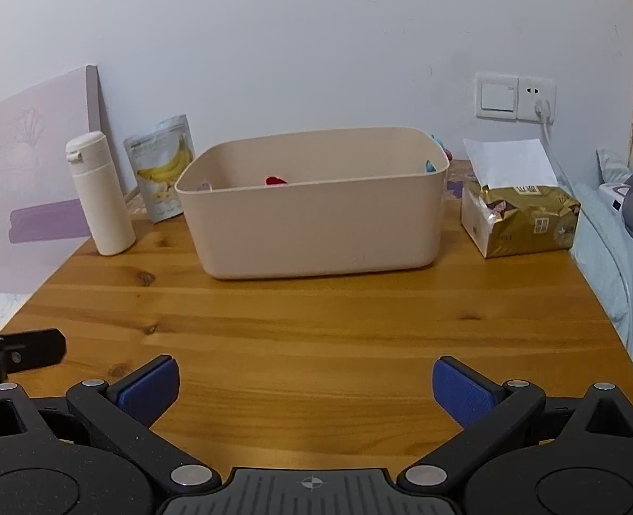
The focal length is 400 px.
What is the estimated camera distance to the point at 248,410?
0.29m

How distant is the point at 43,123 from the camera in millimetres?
714

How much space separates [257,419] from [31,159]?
86.0 centimetres

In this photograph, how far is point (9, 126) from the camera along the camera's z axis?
727 millimetres

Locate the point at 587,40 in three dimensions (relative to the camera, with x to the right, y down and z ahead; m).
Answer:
(0.535, -0.430, 0.561)

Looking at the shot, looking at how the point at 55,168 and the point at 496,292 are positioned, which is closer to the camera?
the point at 496,292

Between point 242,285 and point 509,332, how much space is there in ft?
0.93

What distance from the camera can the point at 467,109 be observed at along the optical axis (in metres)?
0.69

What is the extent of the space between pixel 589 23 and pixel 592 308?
0.60m

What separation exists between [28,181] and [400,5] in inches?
35.52

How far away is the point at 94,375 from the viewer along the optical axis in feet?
1.08

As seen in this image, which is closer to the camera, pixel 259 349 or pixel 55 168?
pixel 259 349

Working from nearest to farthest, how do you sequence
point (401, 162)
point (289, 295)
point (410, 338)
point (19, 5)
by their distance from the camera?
point (410, 338)
point (289, 295)
point (401, 162)
point (19, 5)

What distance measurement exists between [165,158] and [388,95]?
41.4 centimetres

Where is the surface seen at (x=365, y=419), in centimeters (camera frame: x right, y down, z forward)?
(3.7, 11.9, 27.5)

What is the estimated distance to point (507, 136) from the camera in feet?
2.29

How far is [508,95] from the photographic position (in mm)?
653

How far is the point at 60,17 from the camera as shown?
2.089ft

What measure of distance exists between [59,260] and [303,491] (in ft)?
3.30

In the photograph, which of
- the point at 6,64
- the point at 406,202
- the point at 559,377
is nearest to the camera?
the point at 559,377

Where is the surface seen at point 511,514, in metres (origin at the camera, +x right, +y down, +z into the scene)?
(0.029, 0.037, 0.044)

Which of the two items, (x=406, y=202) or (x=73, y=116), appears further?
(x=73, y=116)

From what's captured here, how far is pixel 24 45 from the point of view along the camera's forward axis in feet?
2.19
